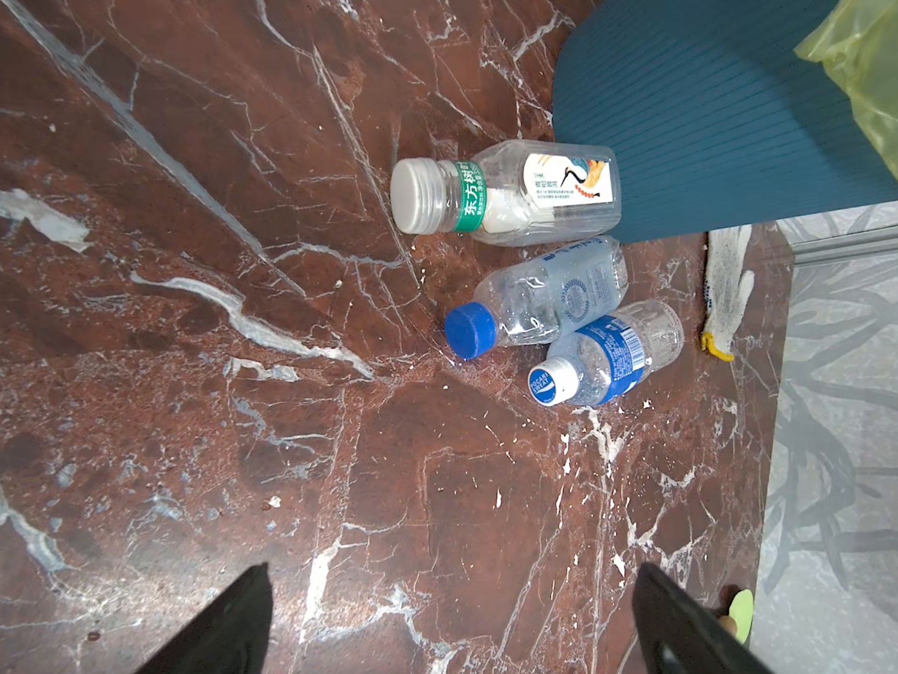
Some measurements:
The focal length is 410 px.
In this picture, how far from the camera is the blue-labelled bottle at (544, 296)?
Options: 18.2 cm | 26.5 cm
26.5 cm
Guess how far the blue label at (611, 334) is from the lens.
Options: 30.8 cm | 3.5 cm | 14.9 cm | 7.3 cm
30.8 cm
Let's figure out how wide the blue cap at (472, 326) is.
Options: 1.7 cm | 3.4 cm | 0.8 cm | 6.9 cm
3.4 cm
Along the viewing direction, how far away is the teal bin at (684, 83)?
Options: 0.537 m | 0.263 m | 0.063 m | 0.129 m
0.263 m
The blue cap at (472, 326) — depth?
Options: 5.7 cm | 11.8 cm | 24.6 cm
24.6 cm
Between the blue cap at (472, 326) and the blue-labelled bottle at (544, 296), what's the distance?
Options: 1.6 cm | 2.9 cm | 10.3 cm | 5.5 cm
5.5 cm
